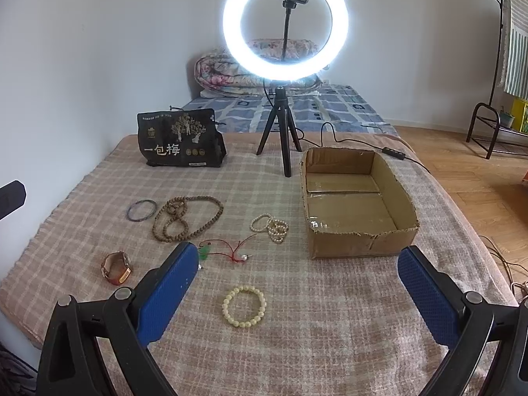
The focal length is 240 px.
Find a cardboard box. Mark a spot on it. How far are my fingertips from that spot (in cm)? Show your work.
Where the fingertips would meet: at (298, 239), depth ≈ 12.9 cm
Cardboard box: at (360, 211), depth ≈ 43.1 cm
Forward = object depth - fingertip depth = 43.1 - 12.9 = 30.2 cm
Right of the fingertips ≈ 11.7 cm
Down from the fingertips ≈ 3.4 cm
Distance = sqrt(forward^2 + right^2 + down^2) = sqrt(30.2^2 + 11.7^2 + 3.4^2) = 32.6 cm
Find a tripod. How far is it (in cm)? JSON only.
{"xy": [279, 110], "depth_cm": 54.2}
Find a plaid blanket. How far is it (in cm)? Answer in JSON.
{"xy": [343, 337], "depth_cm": 23.6}
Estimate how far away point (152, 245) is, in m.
0.344
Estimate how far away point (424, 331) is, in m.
0.224
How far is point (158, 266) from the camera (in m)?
0.313
